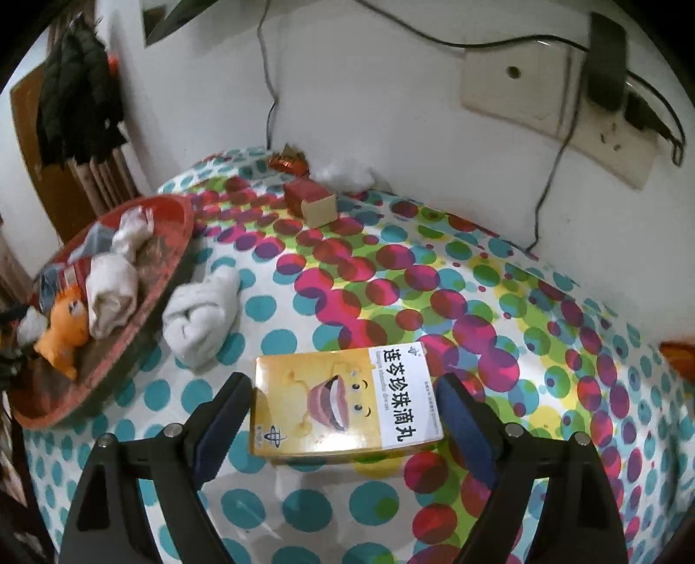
**Question:** As seen in the photo, which lies farther from the camera: pixel (444, 90) or pixel (484, 176)?
**Answer:** pixel (484, 176)

**Question:** What's the camera depth reading for pixel (266, 268), in inches?
**Answer:** 8.3 in

**Question:** Determine whether pixel (391, 207) is located at a distance greater than 4.6 in from the camera.
**Answer:** yes

**Question:** What's the distance to pixel (516, 403) from the camera position, in inches?
**Answer:** 5.0 in

**Question:** Need depth of pixel (557, 234) from the camera. Use inches.
**Answer:** 6.9 in

**Question:** is the camera less than 20 in away from pixel (360, 336)
**Answer:** yes

**Question:** Between pixel (360, 336) and pixel (484, 176), how far is it, in inches?
**Answer:** 7.1 in

